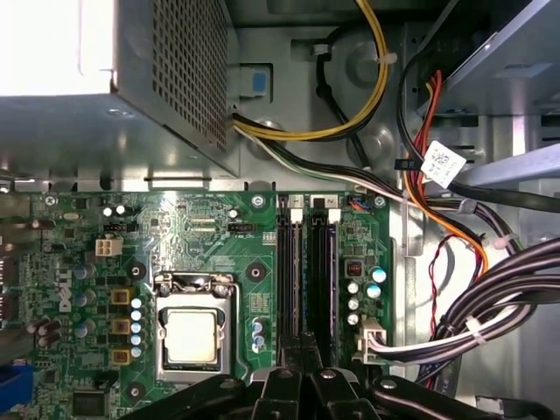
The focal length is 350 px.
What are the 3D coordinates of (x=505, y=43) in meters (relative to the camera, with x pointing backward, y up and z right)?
(-0.124, 0.062, 0.082)

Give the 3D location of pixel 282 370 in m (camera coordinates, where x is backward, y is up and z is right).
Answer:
(-0.111, -0.050, 0.001)

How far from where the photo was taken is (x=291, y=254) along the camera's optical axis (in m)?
0.201

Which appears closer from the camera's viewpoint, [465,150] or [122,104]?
[122,104]

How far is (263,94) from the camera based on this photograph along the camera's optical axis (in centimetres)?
22.3

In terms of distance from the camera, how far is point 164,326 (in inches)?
8.16

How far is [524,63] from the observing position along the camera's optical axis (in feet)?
0.458

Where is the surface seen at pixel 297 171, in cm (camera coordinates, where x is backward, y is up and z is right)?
(-21.6, 2.6, 1.2)

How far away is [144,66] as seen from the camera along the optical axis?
0.280ft

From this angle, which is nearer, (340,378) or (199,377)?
(340,378)

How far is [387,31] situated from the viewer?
8.42 inches

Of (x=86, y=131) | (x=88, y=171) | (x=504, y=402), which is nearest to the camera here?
(x=86, y=131)

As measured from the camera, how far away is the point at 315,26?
0.726 feet

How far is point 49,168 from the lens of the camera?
181 mm

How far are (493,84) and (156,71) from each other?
0.152 meters

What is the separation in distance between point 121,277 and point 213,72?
13.7cm

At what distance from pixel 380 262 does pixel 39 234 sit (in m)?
0.212

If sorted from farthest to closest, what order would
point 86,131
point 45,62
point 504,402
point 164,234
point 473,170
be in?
point 164,234 > point 504,402 > point 473,170 > point 86,131 > point 45,62

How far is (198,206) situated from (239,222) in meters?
0.027

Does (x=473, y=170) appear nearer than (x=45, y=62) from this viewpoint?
No

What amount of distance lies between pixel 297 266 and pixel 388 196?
68mm

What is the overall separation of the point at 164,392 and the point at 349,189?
16.8cm

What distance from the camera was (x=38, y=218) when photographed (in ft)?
0.716
